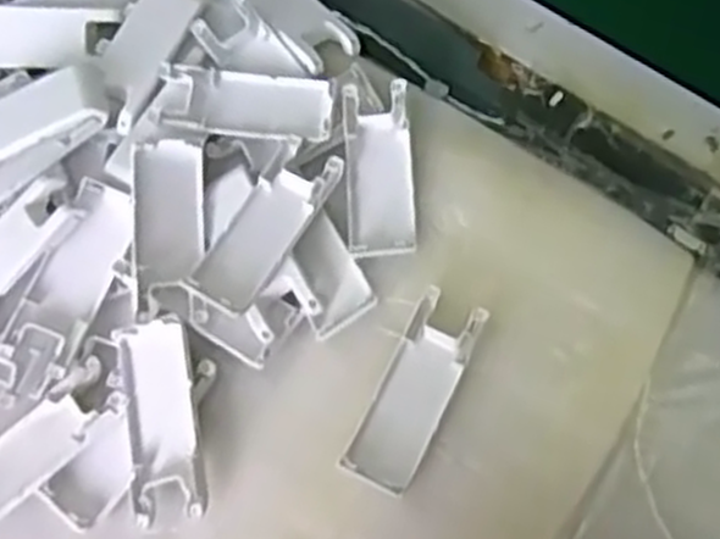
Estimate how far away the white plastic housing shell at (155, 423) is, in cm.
51.9
